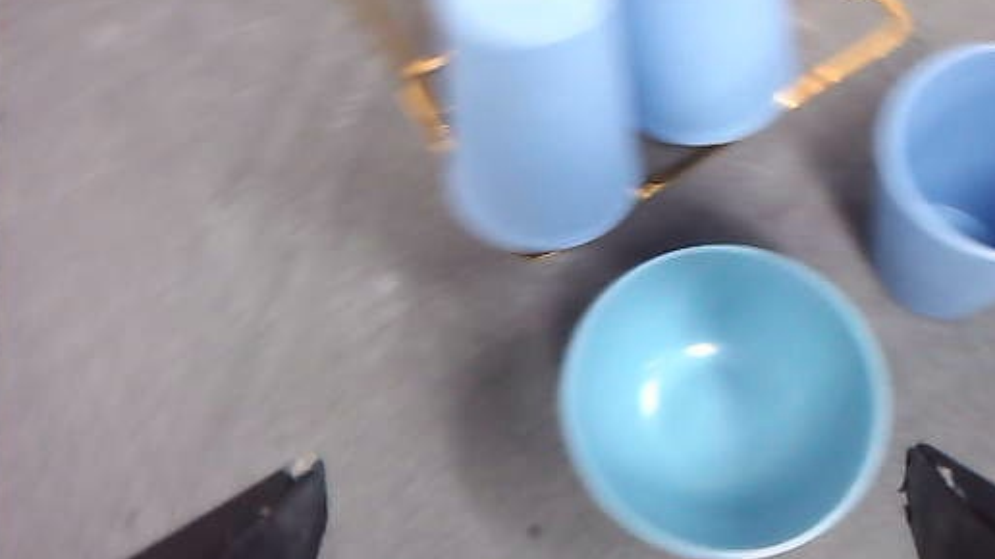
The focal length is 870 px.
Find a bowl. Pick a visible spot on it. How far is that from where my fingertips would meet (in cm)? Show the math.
Where the fingertips would meet: pixel (625, 477), depth ≈ 12.3 cm
Bowl: pixel (726, 390), depth ≈ 37.6 cm
Ahead = object depth − fingertip depth = 37.6 − 12.3 = 25.3 cm
Right of the fingertips ≈ 4.5 cm
Down from the fingertips ≈ 2.4 cm
Distance = √(ahead² + right² + down²) = √(25.3² + 4.5² + 2.4²) = 25.8 cm
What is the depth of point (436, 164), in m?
0.446
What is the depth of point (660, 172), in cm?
43.2
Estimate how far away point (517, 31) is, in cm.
28.6
